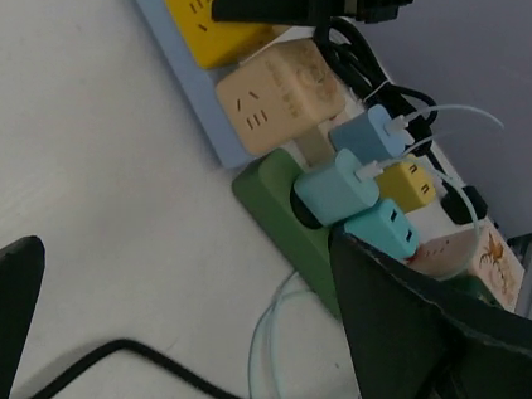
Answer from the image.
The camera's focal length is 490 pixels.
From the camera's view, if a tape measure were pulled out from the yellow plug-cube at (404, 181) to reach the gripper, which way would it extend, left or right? left
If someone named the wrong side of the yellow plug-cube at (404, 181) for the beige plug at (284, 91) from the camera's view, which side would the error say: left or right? right
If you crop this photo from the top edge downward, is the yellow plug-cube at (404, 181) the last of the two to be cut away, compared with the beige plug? yes
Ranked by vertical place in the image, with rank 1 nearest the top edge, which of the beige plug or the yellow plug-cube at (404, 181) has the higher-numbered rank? the yellow plug-cube
